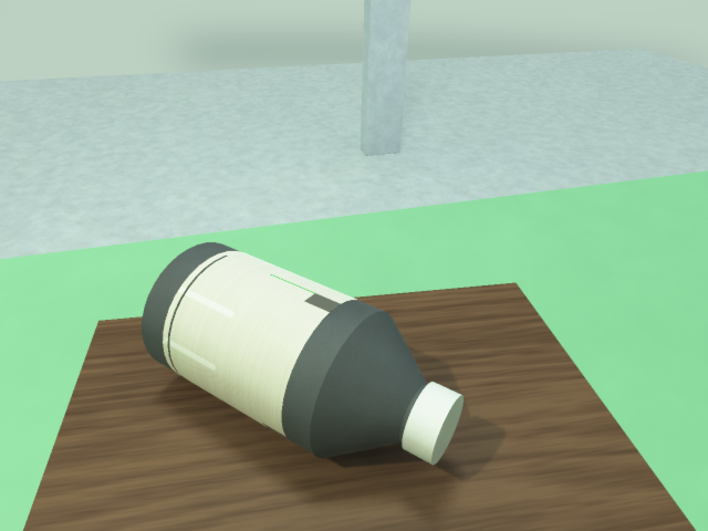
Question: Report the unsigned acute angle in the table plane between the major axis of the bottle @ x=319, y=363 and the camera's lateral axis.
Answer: 33°

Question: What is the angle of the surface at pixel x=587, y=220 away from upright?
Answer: 90°

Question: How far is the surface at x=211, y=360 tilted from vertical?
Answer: 19°

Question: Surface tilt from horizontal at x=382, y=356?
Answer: 37°

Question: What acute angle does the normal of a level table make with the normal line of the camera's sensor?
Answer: 56°

